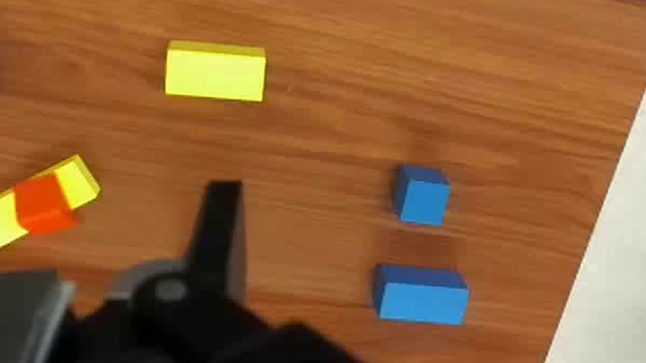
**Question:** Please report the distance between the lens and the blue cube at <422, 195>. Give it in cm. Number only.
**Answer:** 51.6

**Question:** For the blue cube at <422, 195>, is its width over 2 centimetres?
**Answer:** Yes.

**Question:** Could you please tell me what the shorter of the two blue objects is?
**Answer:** It is a small blue block, roughly cube-shaped.

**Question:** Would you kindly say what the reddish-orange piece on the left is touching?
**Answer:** A yellow block

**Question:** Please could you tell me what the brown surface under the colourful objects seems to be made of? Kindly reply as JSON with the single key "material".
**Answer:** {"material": "wood"}

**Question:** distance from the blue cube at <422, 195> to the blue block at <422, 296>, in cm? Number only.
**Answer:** 7.4

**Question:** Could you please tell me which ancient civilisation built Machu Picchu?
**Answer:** The Inca

